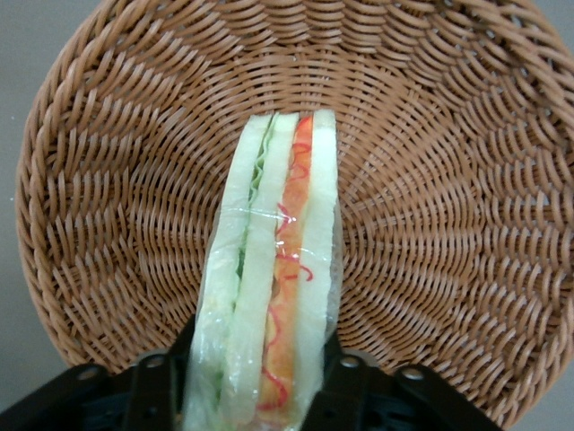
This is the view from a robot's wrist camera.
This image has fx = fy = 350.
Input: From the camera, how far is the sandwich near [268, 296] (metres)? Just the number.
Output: 0.122
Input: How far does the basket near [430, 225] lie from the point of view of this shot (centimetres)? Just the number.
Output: 20.1
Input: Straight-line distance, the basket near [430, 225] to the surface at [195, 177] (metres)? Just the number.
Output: 0.142
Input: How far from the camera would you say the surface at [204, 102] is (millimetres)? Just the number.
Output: 198
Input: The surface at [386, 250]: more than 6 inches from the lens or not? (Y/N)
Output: Y
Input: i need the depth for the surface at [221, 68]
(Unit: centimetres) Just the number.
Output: 19.4
